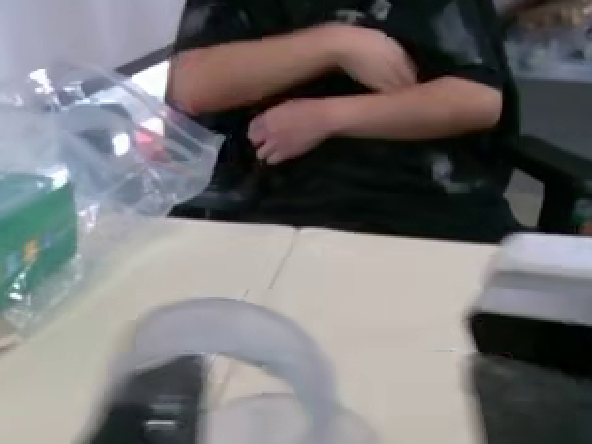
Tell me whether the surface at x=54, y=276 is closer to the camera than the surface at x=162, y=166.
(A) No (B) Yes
(B)
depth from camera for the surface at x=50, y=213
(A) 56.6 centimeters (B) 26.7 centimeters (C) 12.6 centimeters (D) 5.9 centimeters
(A)
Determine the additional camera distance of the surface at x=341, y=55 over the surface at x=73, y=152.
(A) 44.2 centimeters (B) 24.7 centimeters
(A)
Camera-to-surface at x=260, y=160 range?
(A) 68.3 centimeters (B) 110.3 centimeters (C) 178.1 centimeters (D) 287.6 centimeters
(B)
